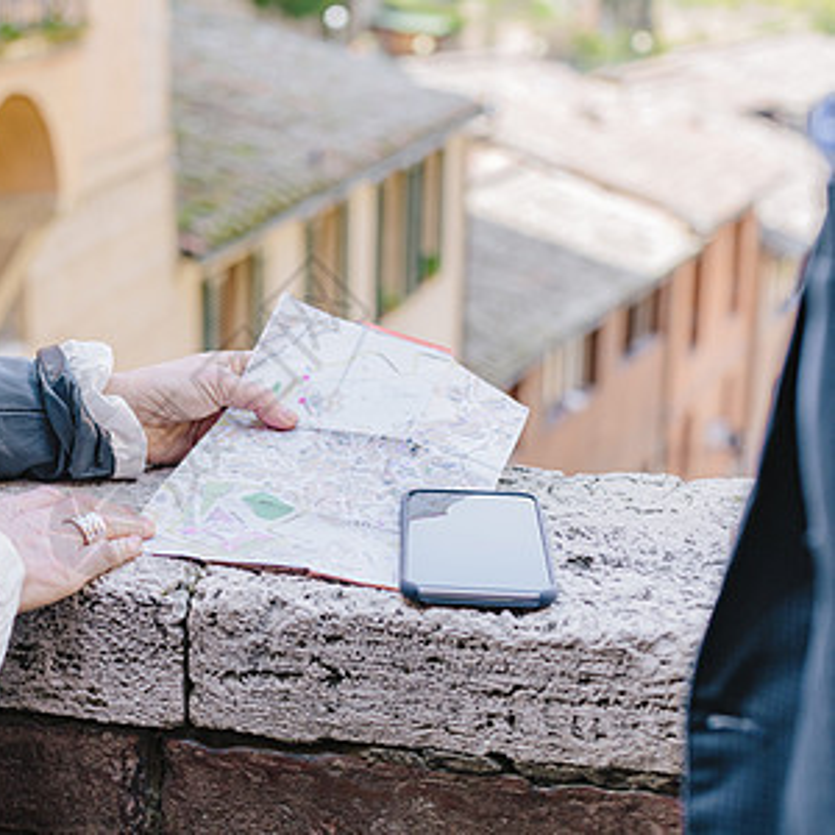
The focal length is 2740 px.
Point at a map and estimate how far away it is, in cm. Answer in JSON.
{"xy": [335, 452], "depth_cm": 162.4}
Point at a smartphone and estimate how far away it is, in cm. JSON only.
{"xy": [474, 549], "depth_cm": 149.4}
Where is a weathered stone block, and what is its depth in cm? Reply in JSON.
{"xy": [491, 661], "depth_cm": 144.0}
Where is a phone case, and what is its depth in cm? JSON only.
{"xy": [477, 591], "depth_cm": 144.9}
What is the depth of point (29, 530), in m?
1.44
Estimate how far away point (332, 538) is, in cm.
153.3
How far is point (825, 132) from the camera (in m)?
1.10
